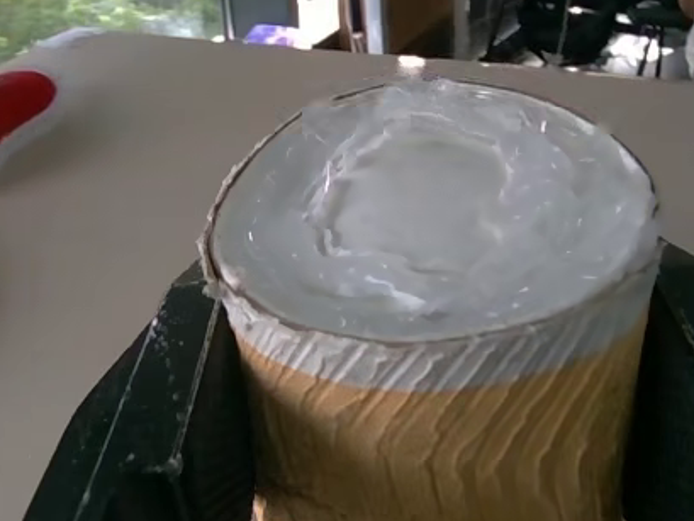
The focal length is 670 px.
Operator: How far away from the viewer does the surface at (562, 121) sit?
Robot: Roughly 3 inches.
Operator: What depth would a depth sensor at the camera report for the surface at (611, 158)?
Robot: Roughly 3 inches.
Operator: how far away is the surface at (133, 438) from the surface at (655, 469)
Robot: Roughly 2 inches.
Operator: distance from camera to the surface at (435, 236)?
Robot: Roughly 3 inches.
